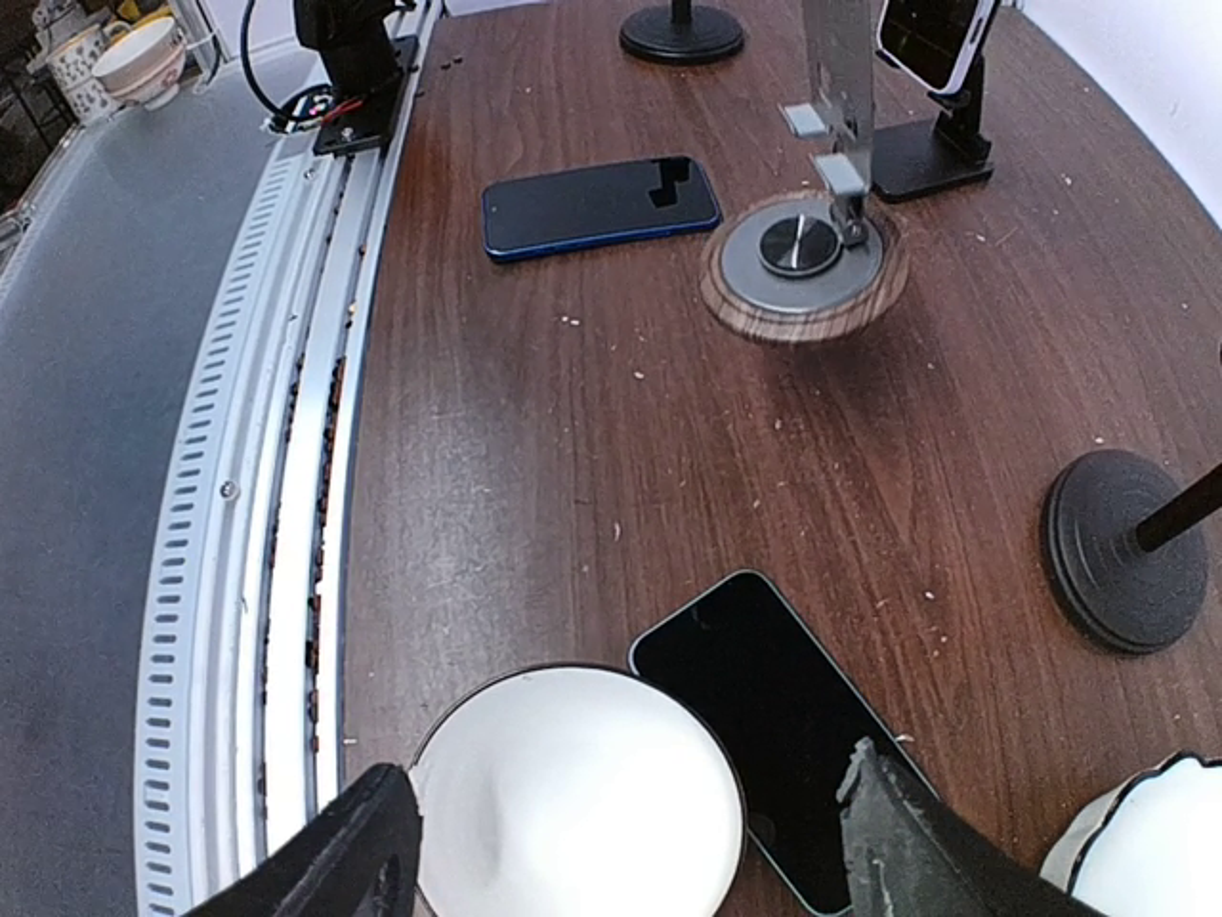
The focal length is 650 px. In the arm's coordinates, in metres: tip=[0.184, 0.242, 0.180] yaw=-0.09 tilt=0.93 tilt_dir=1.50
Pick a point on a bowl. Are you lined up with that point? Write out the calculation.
Bowl: pixel (575, 805)
Spot straight below the gripper: (640, 795)
Gap right in the image ~ -0.021 m
Gap up in the image ~ -0.003 m
Image right, in the arm's axes = (cos(yaw), sin(yaw)) = (cos(-0.09), sin(-0.09)) = (0.996, -0.090)
Image up, in the arm's axes = (-sin(yaw), cos(yaw)) = (0.090, 0.996)
Move = gap right * image right + gap up * image up = -0.021 * (0.996, -0.090) + (-0.003) * (0.090, 0.996) = (-0.021, -0.001) m
Goal = tip + move = (0.184, 0.242) + (-0.021, -0.001) = (0.163, 0.241) m
Distance to move = sqrt((-0.021)**2 + (-0.001)**2) = 0.021 m
Lined up (within 0.02 m)? 0.021 >= 0.02, so no
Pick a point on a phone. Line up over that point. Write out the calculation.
Phone: pixel (802, 726)
Spot straight below the gripper: (640, 795)
Gap right in the image ~ 0.067 m
Gap up in the image ~ 0.025 m
Image right, in the arm's axes = (cos(yaw), sin(yaw)) = (cos(-0.09), sin(-0.09)) = (0.996, -0.090)
Image up, in the arm's axes = (-sin(yaw), cos(yaw)) = (0.090, 0.996)
Move = gap right * image right + gap up * image up = 0.067 * (0.996, -0.090) + 0.025 * (0.090, 0.996) = (0.069, 0.019) m
Goal = tip + move = (0.184, 0.242) + (0.069, 0.019) = (0.253, 0.261) m
Distance to move = sqrt(0.069**2 + 0.019**2) = 0.072 m
Already lined up (within 0.02 m)? 0.072 >= 0.02, so no
